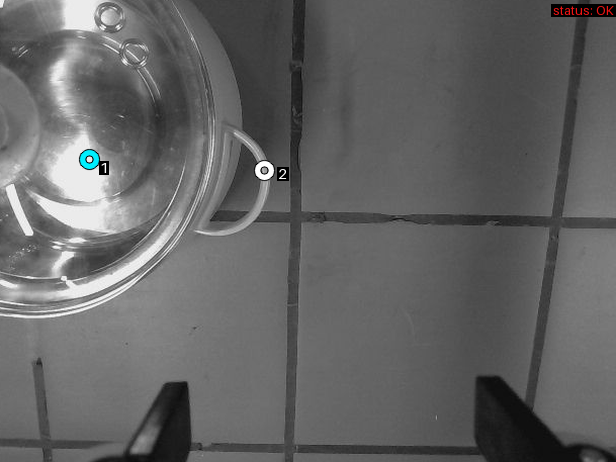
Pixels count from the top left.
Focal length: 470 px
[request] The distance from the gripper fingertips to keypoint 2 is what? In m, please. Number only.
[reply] 0.162
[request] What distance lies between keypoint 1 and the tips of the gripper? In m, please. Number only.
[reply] 0.293
